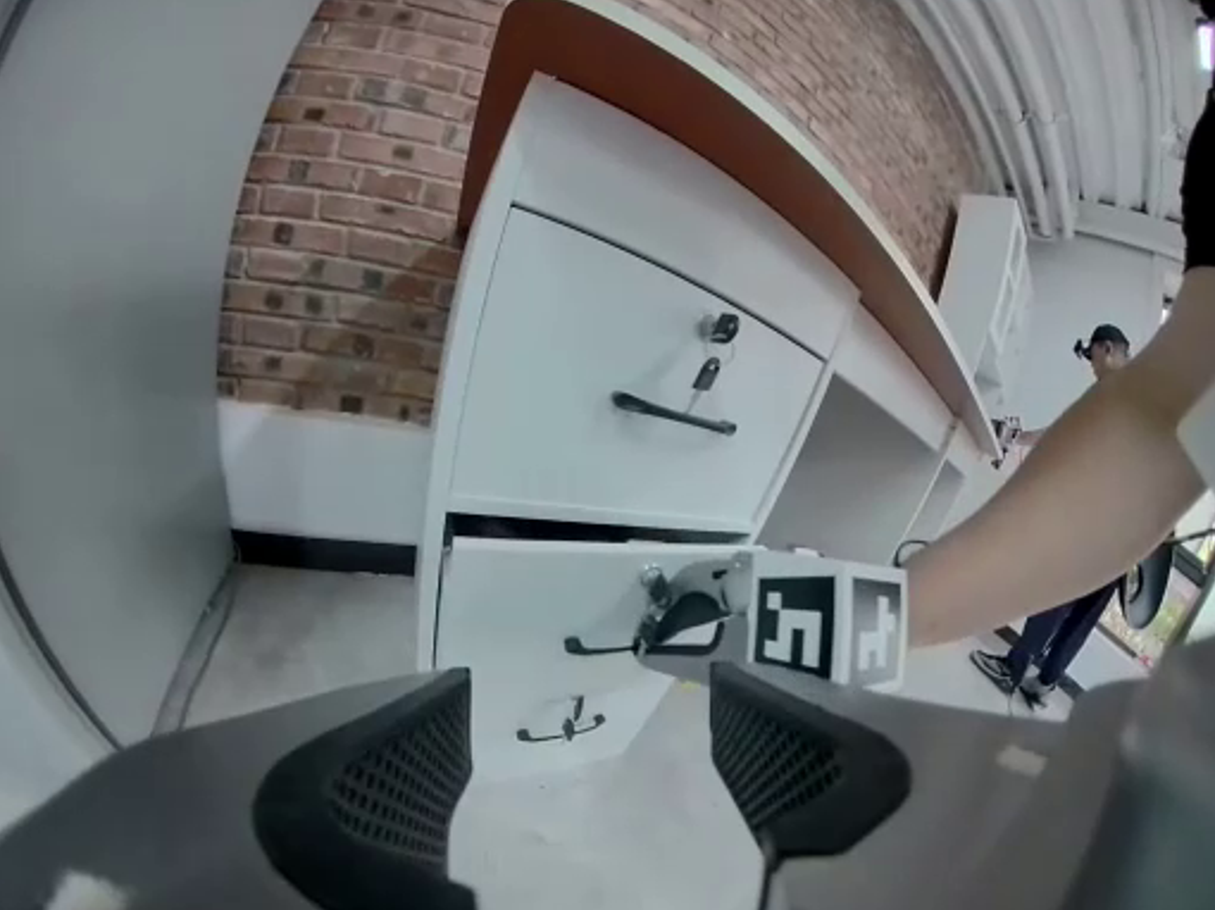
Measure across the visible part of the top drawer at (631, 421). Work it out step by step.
True span ≈ 18.5 cm
Edge pixels: (607, 521), (669, 273)
Span in the image = √((669 - 607)² + (521 - 273)²) = 256 px
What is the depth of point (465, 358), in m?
0.190
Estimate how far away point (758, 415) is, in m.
0.299
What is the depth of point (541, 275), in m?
0.185
